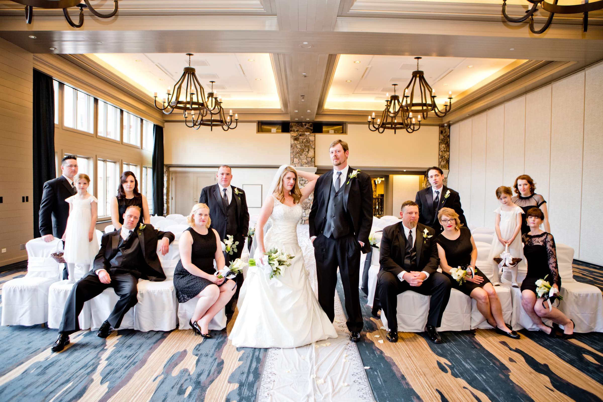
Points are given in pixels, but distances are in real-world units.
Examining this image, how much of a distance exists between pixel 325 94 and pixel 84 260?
802 cm

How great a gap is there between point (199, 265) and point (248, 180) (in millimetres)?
9636

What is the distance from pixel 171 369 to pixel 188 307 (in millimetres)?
739

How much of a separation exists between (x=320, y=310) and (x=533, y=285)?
6.85ft

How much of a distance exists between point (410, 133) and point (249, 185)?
6103 mm

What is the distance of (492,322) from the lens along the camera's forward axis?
3.29 m

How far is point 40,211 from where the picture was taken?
4.00 metres

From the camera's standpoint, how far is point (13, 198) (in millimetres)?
5688

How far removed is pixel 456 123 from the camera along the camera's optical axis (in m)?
12.0

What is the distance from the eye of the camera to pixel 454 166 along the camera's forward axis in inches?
477

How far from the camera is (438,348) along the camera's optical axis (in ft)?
9.68

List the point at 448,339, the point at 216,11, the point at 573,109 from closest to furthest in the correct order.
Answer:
the point at 448,339
the point at 216,11
the point at 573,109

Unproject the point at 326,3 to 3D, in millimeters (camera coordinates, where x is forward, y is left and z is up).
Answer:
(4309, -321, 2554)

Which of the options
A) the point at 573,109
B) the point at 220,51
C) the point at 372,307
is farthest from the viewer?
the point at 573,109

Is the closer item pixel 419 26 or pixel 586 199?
pixel 419 26

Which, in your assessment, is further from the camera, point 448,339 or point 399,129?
point 399,129

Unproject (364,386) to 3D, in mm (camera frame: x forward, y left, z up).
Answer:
(2355, -448, -1311)

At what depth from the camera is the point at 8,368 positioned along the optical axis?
2.51 metres

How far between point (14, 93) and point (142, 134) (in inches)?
226

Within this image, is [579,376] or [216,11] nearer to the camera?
[579,376]

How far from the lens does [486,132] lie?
393 inches

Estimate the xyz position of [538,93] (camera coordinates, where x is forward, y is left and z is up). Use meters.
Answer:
(7.88, -5.61, 2.54)

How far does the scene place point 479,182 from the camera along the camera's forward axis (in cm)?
1044
